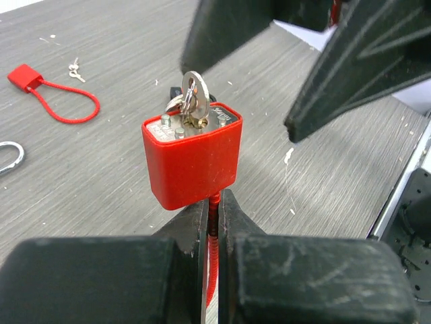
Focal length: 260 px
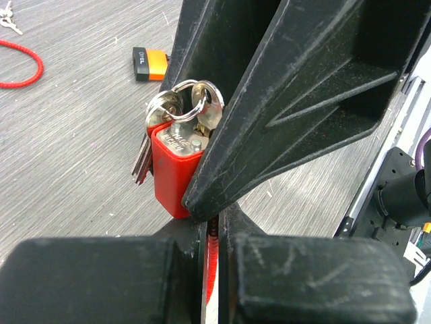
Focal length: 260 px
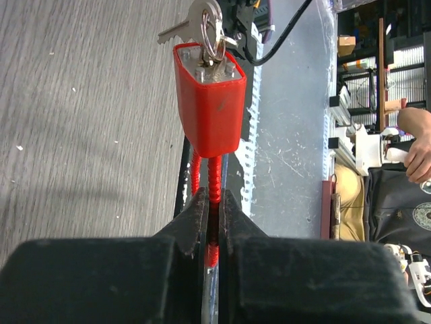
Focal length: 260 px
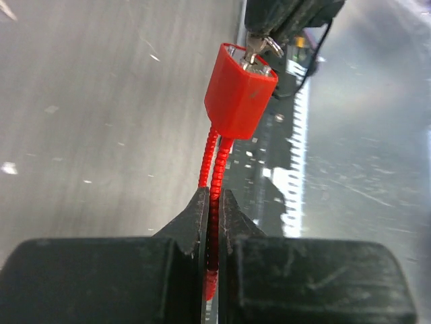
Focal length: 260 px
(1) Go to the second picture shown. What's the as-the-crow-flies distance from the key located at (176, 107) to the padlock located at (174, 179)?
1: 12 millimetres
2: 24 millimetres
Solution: 2
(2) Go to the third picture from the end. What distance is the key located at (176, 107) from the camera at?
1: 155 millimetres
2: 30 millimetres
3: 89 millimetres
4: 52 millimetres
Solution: 3
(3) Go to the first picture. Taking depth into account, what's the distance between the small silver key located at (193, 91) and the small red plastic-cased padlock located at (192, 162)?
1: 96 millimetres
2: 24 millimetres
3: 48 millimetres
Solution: 2
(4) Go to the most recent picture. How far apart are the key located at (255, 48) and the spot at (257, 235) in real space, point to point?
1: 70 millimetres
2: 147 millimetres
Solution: 1
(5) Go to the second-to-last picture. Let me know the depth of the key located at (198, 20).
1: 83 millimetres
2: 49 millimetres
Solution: 1
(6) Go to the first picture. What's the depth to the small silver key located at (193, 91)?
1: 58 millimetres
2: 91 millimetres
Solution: 2
